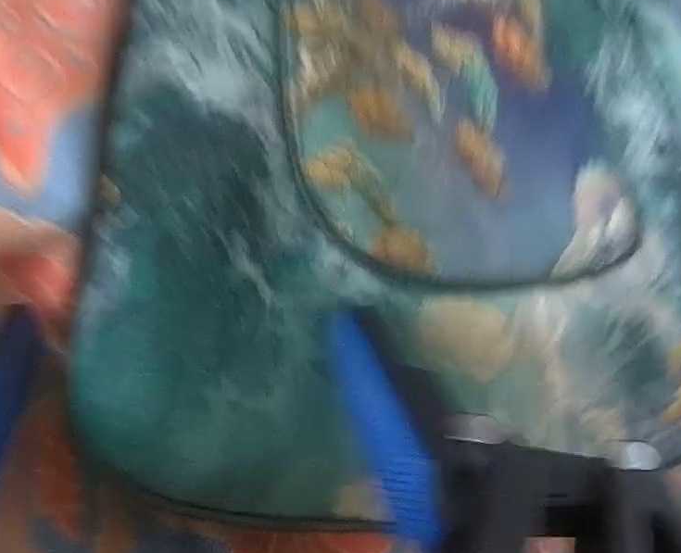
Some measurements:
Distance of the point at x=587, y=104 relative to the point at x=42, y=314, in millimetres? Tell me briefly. Roughly 189 mm.
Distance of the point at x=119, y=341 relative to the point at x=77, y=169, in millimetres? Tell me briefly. Roughly 38 mm.
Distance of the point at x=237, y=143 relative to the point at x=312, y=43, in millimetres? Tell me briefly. Roughly 36 mm.
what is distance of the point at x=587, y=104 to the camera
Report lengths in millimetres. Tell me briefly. Somewhere near 193 mm.
